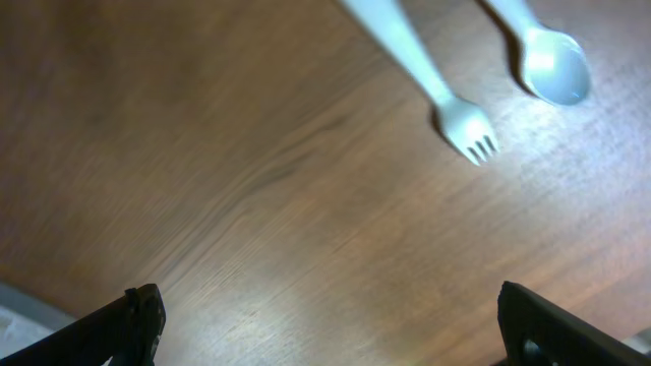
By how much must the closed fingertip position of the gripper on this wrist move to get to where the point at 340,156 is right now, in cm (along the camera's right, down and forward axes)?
(1.2, -5.3, 13.2)

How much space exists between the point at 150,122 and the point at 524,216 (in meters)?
0.28

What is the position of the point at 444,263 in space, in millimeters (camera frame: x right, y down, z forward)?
(102, 69, 277)

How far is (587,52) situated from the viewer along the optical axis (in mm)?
201

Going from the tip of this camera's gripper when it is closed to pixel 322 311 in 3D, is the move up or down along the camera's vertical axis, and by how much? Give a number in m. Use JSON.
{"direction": "down", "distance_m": 0.083}

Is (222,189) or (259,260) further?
(259,260)

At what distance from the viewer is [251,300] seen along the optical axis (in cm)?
28.8

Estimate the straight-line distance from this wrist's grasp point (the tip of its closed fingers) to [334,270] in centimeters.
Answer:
18.6

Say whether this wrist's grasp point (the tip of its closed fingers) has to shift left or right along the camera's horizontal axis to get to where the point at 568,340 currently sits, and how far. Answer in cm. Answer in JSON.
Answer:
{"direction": "right", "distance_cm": 4.9}

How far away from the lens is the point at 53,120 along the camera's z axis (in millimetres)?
207

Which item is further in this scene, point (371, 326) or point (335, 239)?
point (371, 326)

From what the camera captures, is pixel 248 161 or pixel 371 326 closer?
pixel 248 161

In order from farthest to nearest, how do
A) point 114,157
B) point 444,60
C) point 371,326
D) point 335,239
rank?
point 371,326 > point 335,239 > point 114,157 > point 444,60

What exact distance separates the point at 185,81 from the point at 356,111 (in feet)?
0.35

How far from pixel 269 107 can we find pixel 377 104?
69mm

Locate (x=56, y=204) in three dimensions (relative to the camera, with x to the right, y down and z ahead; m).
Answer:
(-0.192, 0.017, 0.236)

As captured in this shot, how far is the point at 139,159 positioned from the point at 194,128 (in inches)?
1.80

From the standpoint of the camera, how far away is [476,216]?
0.26m

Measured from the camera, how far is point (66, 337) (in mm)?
67

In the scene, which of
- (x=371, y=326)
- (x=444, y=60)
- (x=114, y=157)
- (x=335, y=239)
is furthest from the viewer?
(x=371, y=326)

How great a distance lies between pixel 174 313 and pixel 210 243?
8.9cm

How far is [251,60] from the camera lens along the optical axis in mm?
195

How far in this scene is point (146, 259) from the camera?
0.861 ft

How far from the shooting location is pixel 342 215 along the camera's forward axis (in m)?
0.25

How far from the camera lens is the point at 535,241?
270 mm

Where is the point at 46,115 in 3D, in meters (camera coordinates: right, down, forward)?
(-0.174, -0.042, 0.206)

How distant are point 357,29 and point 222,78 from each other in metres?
0.09
